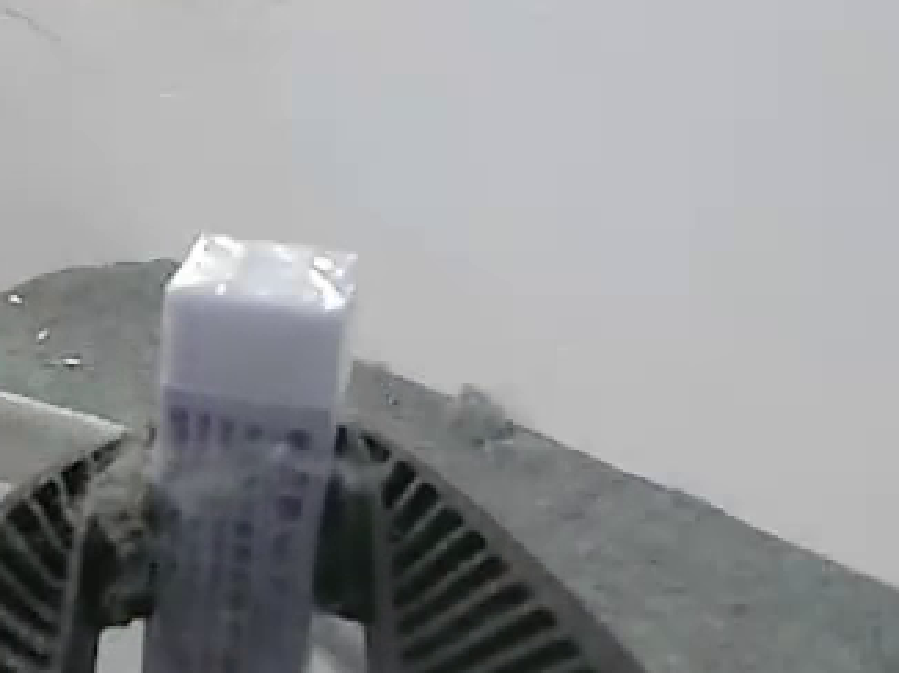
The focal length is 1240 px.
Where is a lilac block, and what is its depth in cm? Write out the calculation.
Position in the image: (255, 343)
Opposite edges: (155, 527), (317, 545)
Size in pixels = √((317 − 155)² + (545 − 527)²) = 163 px
Physical size ≈ 1.5 cm
Distance = focal length × physical size ÷ size in pixels = 1240 × 1.5 ÷ 163 = 11.4 cm
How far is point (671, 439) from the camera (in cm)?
47.7
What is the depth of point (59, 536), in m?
0.108
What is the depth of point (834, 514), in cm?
43.9
